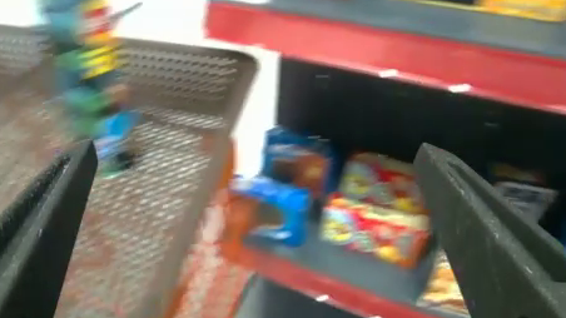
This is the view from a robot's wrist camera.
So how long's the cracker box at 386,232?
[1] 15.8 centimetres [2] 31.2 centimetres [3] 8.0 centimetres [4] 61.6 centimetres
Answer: [1]
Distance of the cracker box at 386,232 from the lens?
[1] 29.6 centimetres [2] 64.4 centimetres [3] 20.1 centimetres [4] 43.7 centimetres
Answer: [2]
